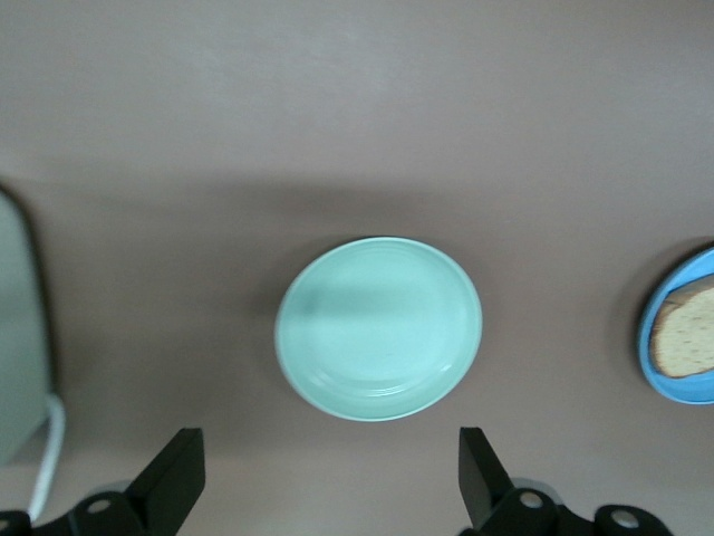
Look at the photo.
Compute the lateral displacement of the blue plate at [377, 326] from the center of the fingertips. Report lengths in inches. Right by 1.1 in.
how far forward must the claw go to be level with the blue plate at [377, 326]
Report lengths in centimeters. 27.6 cm.
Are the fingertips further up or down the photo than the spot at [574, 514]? Up.
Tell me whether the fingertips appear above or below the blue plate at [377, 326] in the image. Below.
